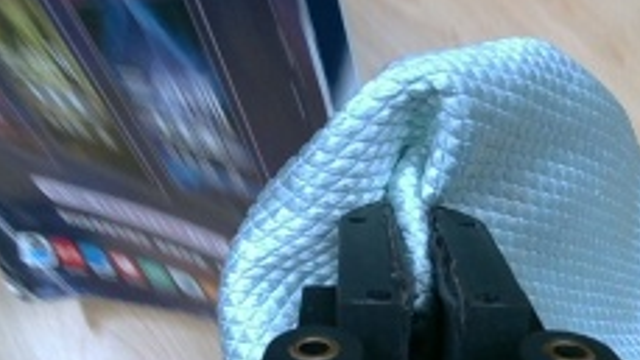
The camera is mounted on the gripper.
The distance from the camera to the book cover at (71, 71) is 17 cm.
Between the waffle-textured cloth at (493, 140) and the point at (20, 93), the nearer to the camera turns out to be the waffle-textured cloth at (493, 140).
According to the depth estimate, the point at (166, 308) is 26 cm from the camera.
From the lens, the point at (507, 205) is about 12 cm away.
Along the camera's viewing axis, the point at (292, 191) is 11 cm out.
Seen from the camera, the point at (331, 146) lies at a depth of 10 cm.
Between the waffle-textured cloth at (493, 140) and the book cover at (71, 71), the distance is 12 cm.
